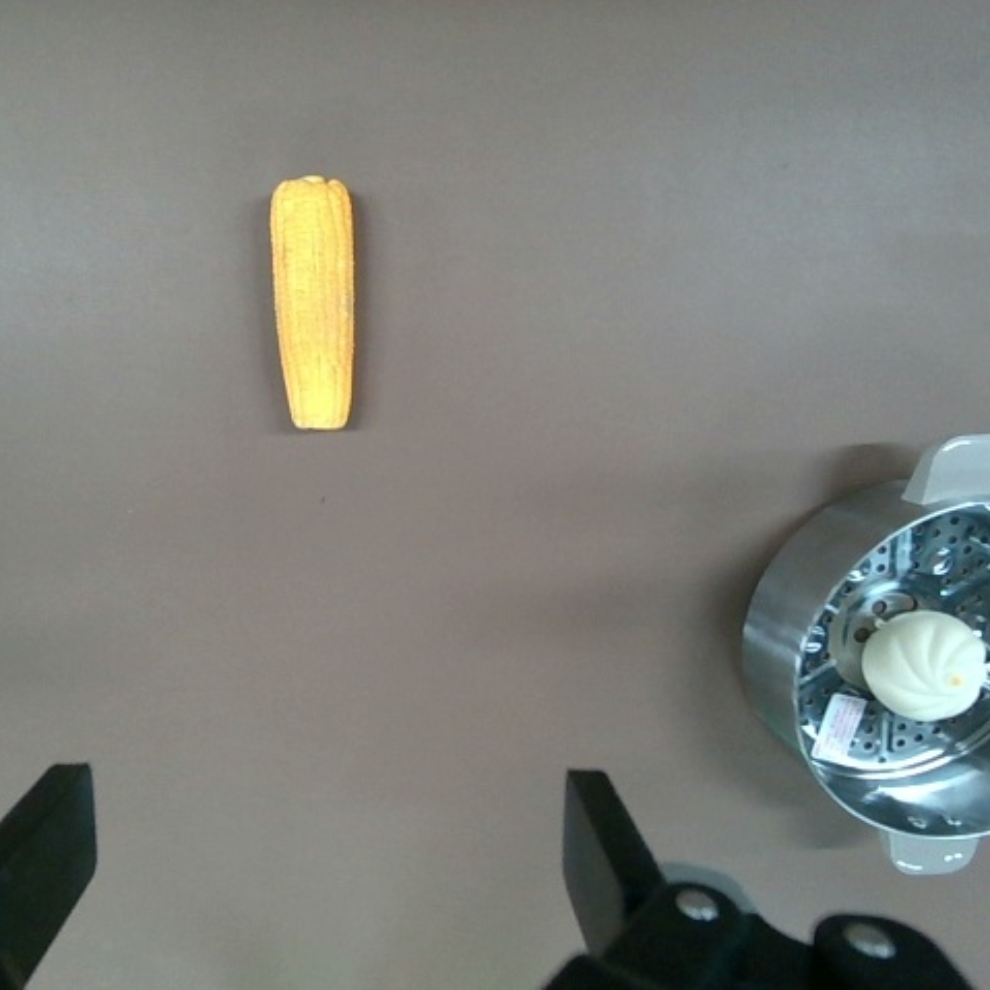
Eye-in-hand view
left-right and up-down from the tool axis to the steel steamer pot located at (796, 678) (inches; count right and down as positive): (11, 4)
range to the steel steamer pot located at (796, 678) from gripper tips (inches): 18
